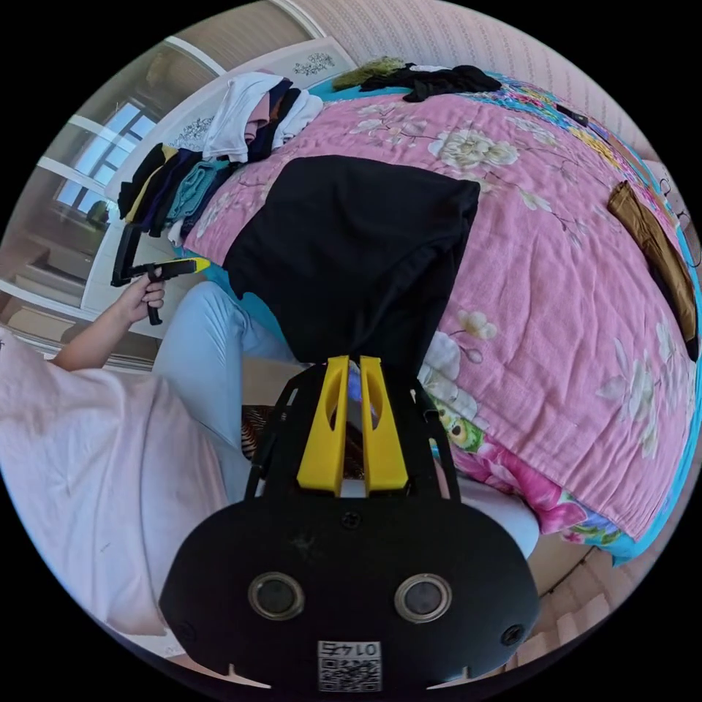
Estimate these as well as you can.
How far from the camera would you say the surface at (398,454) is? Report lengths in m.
Estimated at 0.065 m.
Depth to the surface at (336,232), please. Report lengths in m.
Somewhere near 0.233 m.
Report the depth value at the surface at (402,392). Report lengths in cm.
That's 9.1 cm.
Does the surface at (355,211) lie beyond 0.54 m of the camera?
no
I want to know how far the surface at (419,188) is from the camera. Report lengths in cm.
Roughly 19.1 cm.
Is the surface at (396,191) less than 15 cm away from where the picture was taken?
no
